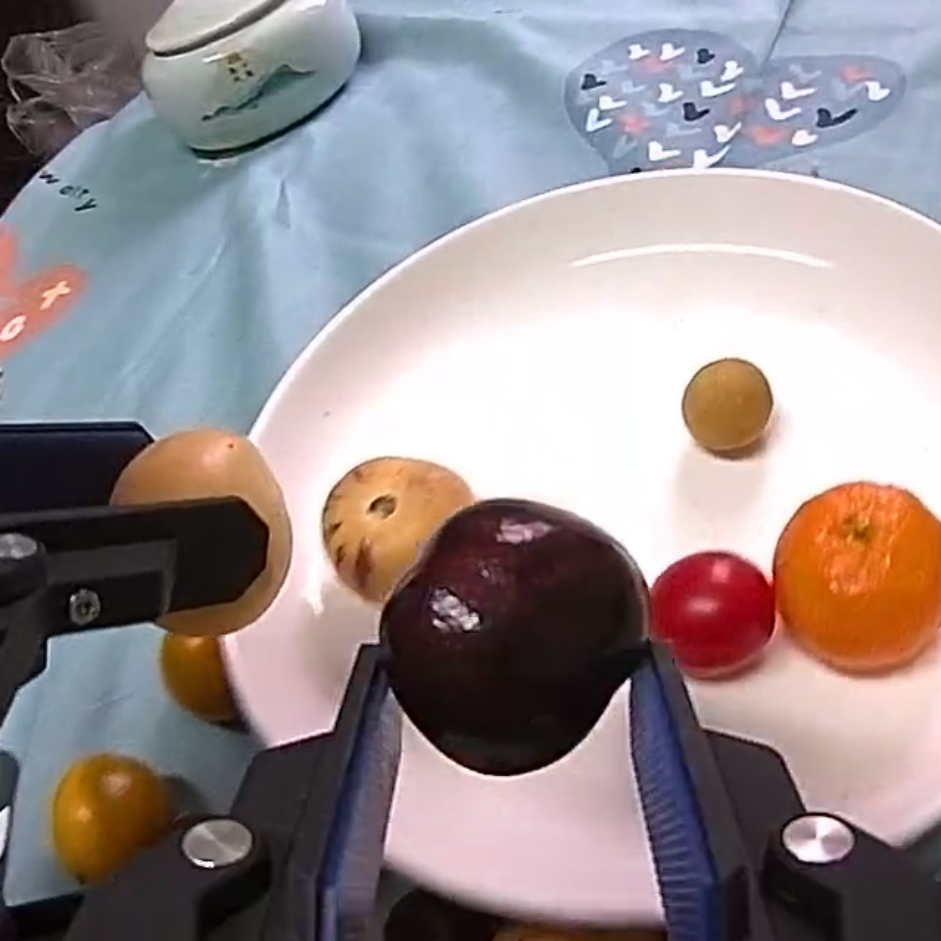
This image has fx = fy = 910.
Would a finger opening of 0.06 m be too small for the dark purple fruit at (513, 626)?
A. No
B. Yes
A.
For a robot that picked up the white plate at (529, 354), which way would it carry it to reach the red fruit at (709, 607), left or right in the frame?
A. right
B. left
A.
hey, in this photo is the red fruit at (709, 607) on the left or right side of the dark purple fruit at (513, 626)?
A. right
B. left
A.
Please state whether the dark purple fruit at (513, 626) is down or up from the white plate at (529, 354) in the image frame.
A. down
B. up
A.
